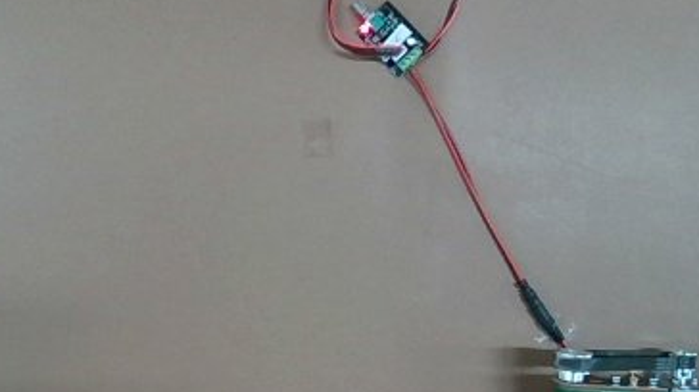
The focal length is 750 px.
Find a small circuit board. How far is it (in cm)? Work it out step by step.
Location: (383, 27)
Edges: (361, 3), (414, 63)
Size in pixels = √((414 − 361)² + (63 − 3)²) = 80 px
Actual size ≈ 6.3 cm
Distance from the camera = focal length × actual size ÷ size in pixels = 750 × 6.3 ÷ 80 = 59.1 cm
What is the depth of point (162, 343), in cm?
59.9
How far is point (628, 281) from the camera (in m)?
0.607
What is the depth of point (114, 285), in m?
0.593
